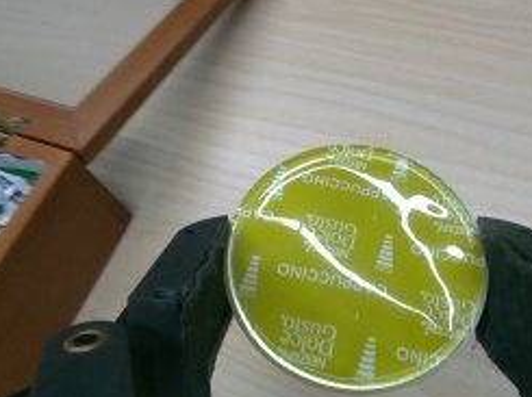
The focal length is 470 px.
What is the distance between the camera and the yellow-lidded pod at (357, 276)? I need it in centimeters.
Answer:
8.2 centimeters.
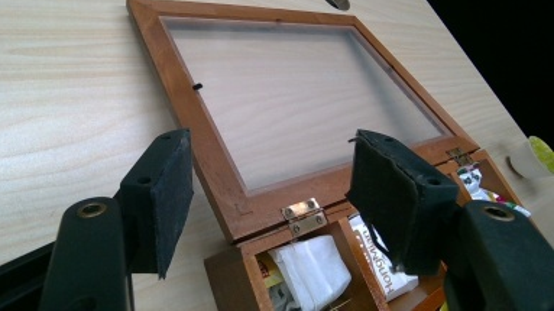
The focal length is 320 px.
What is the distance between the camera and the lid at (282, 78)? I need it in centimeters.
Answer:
28.4 centimeters.
